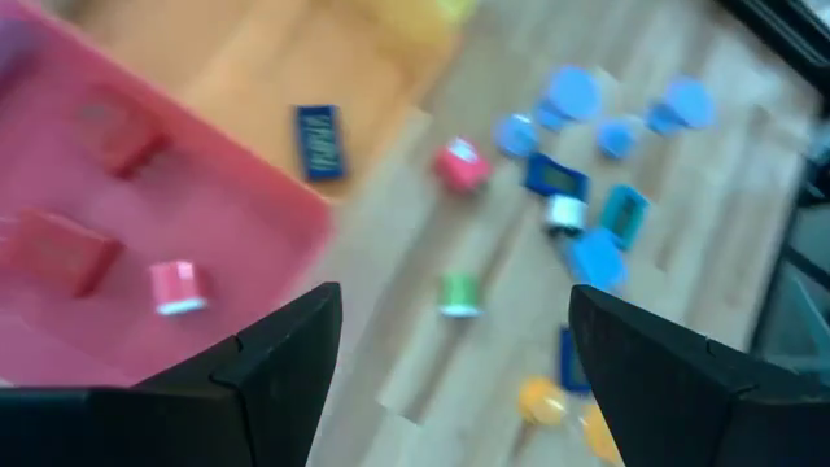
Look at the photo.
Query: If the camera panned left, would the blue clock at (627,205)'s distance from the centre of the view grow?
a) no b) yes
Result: b) yes
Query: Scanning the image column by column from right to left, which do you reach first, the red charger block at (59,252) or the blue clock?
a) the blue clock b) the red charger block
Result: a) the blue clock
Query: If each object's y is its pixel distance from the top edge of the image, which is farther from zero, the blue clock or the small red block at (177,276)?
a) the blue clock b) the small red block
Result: b) the small red block
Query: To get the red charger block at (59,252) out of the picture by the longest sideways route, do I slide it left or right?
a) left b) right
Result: b) right
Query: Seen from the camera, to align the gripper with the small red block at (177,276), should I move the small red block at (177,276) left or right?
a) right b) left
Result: a) right
